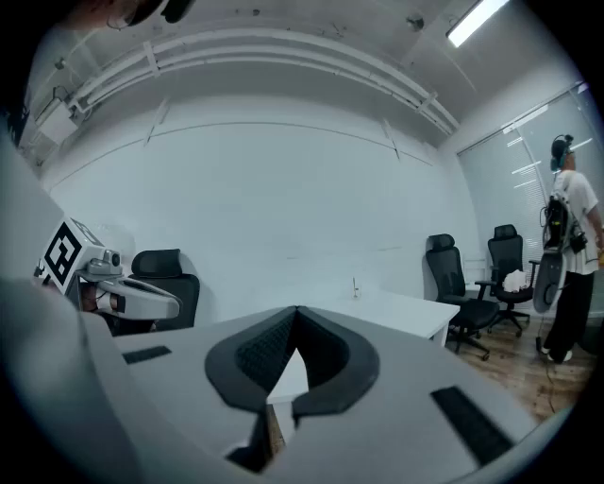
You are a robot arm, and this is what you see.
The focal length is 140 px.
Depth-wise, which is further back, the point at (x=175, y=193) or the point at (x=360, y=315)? The point at (x=175, y=193)
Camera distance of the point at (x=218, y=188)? 0.833m
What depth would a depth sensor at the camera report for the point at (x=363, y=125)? 1.238m
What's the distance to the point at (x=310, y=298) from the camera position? 0.881m
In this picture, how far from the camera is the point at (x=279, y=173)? 0.940m
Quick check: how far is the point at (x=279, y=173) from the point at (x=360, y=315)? 0.997m
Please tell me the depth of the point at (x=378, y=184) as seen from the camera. 1.140m
